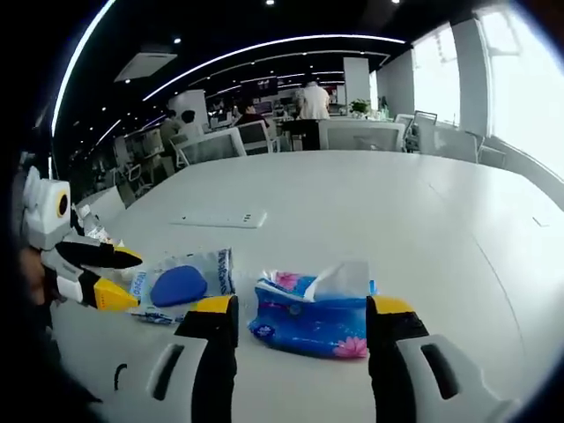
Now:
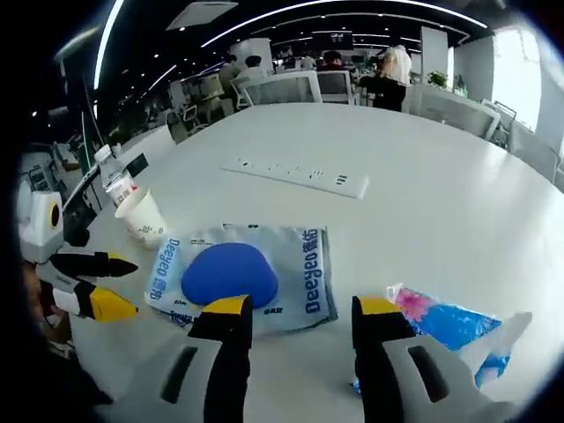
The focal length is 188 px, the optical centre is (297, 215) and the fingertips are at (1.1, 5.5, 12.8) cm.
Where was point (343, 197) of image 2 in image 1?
[247, 229]
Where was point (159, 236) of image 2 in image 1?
[131, 271]
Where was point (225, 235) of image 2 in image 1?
[174, 263]
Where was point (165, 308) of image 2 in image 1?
[141, 312]
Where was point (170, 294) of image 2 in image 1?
[144, 304]
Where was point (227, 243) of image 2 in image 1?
[176, 267]
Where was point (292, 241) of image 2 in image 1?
[212, 259]
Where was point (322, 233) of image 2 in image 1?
[228, 251]
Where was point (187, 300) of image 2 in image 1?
[154, 305]
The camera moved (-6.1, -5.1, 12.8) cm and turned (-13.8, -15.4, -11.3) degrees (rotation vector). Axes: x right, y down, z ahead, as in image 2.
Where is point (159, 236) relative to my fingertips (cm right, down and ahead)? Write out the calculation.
Same point in image 1: (131, 271)
Lens distortion: too large to triangulate
Estimated depth ~ 22.7 cm
Right of the camera ~ -21.1 cm
Down from the camera ~ 3.2 cm
From the fingertips = (right, down, depth) - fingertips = (-21.1, 3.2, 22.7) - (1.1, 5.5, 12.8) = (-22.2, -2.3, 9.9) cm
Between the fingers? no
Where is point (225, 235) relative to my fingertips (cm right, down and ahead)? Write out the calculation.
Same point in image 1: (174, 263)
Lens distortion: too large to triangulate
Estimated depth ~ 22.4 cm
Right of the camera ~ -9.1 cm
Down from the camera ~ 2.6 cm
From the fingertips = (right, down, depth) - fingertips = (-9.1, 2.6, 22.4) - (1.1, 5.5, 12.8) = (-10.2, -2.9, 9.6) cm
Between the fingers? no
